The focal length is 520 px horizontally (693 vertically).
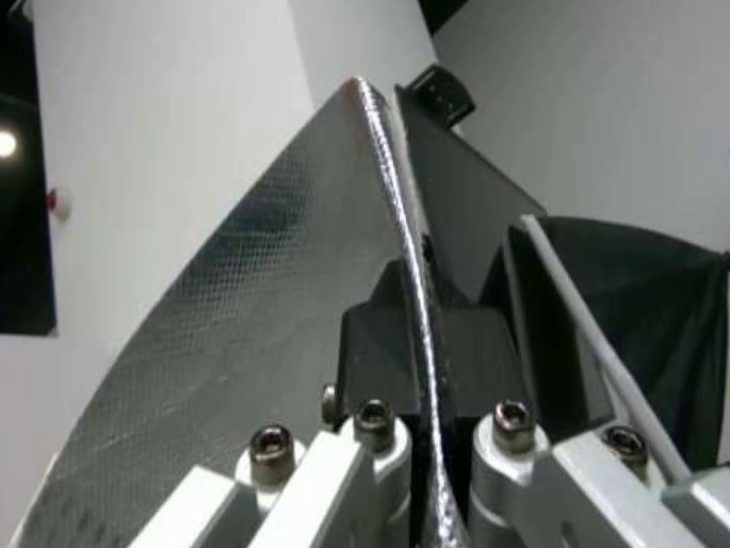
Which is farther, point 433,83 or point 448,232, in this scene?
point 433,83

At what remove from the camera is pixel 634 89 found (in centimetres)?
249.7

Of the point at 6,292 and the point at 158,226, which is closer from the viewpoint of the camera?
the point at 158,226

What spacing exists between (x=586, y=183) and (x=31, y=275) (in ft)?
12.506

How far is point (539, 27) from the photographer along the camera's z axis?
2821 millimetres

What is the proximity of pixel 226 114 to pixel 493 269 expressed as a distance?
78.1 centimetres

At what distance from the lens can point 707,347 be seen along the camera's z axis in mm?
1185

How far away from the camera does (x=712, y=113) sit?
2.292 meters

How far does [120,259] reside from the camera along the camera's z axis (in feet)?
5.547

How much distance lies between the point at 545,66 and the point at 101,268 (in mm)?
2282

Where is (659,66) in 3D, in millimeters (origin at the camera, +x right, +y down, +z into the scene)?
(1401, -740, 2439)

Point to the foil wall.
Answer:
(229, 368)

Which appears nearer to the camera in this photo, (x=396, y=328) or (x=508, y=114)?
(x=396, y=328)

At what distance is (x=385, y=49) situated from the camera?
173.4cm

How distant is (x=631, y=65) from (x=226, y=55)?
202.6 centimetres

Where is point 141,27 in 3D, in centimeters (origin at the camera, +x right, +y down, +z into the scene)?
(-75.9, -62.9, 176.2)

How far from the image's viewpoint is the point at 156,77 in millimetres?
1684

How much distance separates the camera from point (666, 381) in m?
1.175
